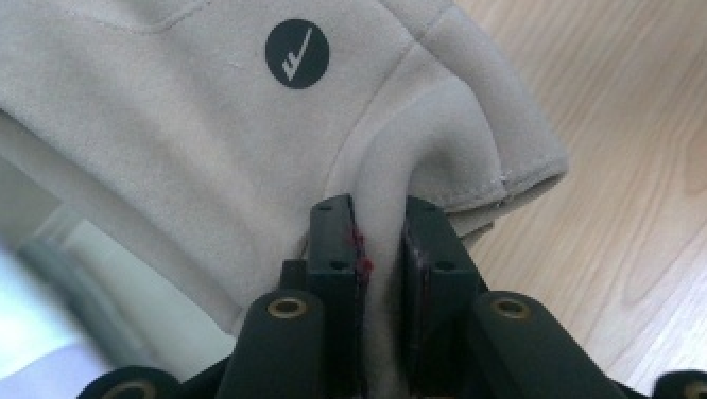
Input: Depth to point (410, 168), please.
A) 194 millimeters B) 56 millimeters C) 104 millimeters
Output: C
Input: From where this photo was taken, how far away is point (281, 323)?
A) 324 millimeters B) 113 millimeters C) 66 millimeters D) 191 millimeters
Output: C
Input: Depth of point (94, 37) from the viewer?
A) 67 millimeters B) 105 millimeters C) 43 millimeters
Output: B
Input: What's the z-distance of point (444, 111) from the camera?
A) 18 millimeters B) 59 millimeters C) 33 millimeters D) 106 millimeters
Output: D
